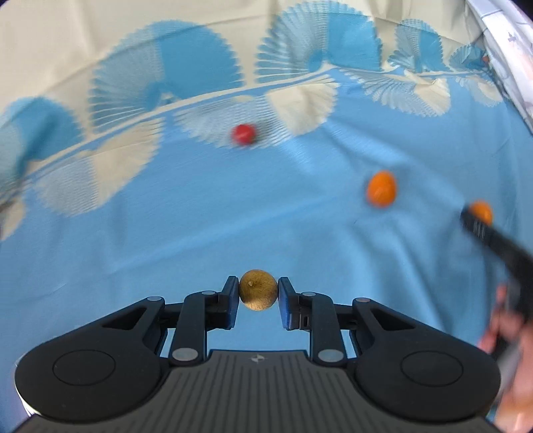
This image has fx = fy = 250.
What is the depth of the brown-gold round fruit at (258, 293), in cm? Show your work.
Physical span ≈ 2.3 cm
Edges: (258, 269), (258, 310)
Span in the image = 310 - 269 = 41 px
Depth = focal length · physical span / span in the image = 250 · 2.3 / 41 = 14.0 cm
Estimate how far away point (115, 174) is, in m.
0.324
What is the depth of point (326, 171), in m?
0.287
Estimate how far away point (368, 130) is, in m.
0.313
